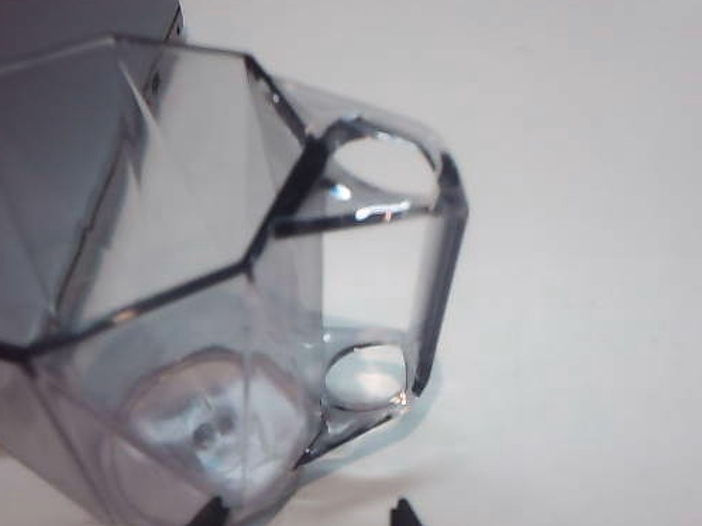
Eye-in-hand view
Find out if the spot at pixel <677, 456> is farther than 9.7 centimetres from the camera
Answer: yes
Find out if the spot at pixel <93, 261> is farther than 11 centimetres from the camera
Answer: yes
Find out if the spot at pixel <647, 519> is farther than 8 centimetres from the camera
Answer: yes
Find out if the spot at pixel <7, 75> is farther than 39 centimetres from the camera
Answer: no
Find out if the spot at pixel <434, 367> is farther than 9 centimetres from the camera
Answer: yes
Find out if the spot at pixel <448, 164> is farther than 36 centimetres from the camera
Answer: no
